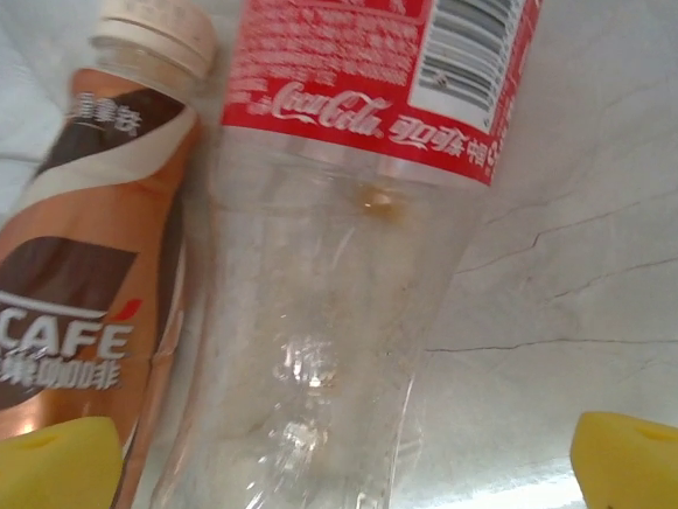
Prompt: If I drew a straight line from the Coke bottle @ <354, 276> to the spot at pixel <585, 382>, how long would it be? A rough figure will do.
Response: ~7 centimetres

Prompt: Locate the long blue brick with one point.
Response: The camera can't see the long blue brick from here.

